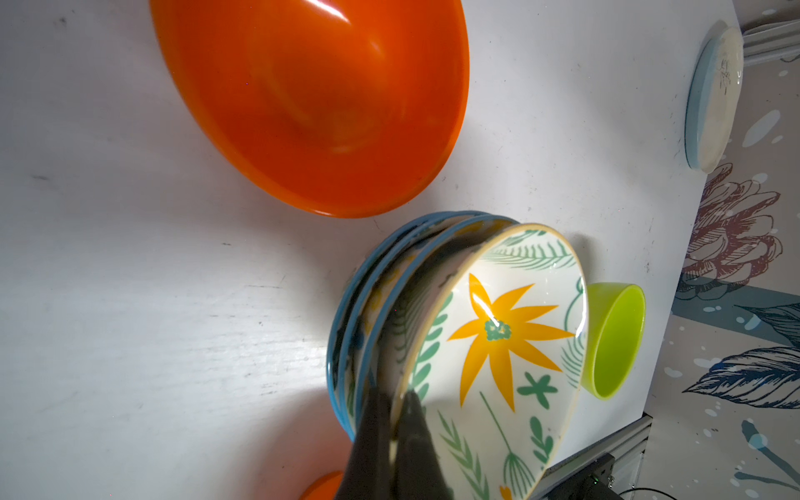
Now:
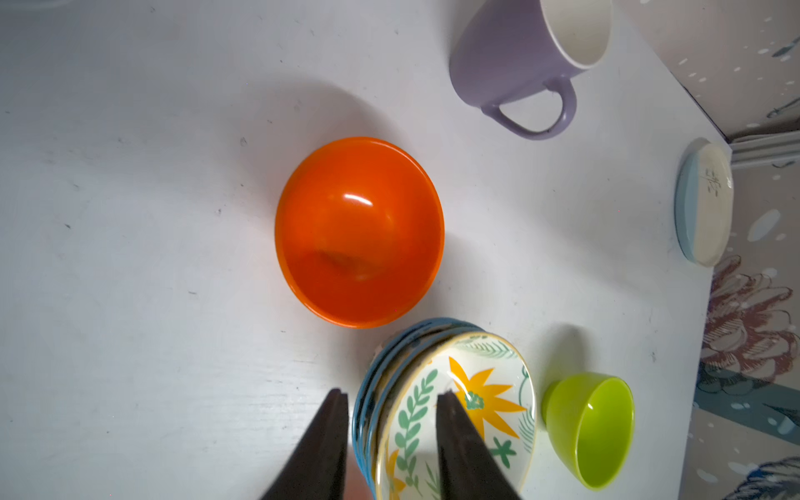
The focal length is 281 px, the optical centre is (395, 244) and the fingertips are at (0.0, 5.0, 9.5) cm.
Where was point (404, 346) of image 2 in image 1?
[406, 248]
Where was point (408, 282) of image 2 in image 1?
[412, 152]
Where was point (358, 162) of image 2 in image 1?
out of view
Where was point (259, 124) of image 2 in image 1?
out of view
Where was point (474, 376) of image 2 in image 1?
[501, 298]
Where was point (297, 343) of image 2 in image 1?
[253, 262]
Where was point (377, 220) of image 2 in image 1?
[357, 46]
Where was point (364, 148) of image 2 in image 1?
out of view
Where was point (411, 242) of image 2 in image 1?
[414, 91]
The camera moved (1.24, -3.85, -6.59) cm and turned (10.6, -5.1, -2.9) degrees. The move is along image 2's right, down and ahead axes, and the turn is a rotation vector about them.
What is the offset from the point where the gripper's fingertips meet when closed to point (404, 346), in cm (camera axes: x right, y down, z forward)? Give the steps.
In image 1: (406, 248)
Lens distortion: small, but non-square pixels can throw off triangulation
Depth ≈ 17.6 cm
Right of the camera ≈ 0.6 cm
Down from the camera ≈ 5.9 cm
Offset = (right, down, depth) - fingertips = (0.6, 5.9, 17.6) - (0.0, 5.0, 9.5) = (0.6, 0.9, 8.1) cm
If I closed now, would that point be between the fingertips? no
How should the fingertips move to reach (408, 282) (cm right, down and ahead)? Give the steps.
In image 1: (412, 152)
Lens distortion: small, but non-square pixels can throw off triangulation
Depth ≈ 20.1 cm
Right of the camera ≈ 0.9 cm
Down from the camera ≈ 2.5 cm
Offset = (right, down, depth) - fingertips = (0.9, 2.5, 20.1) - (0.0, 5.0, 9.5) = (0.9, -2.5, 10.6) cm
If I closed now, would that point be between the fingertips? no
